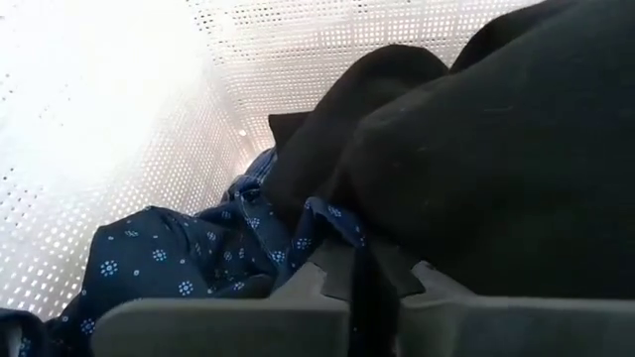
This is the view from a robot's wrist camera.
depth from camera for point column 277, row 307
=> about 34 millimeters
depth from camera for point column 337, row 259
=> about 75 millimeters
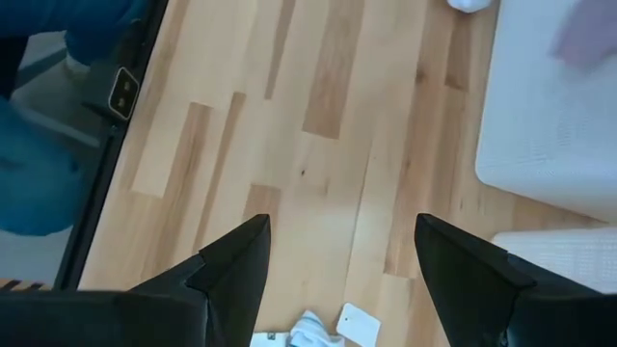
depth from camera for point column 499, row 277
=> about 63 millimeters
depth from camera for point column 323, row 112
=> about 393 millimeters
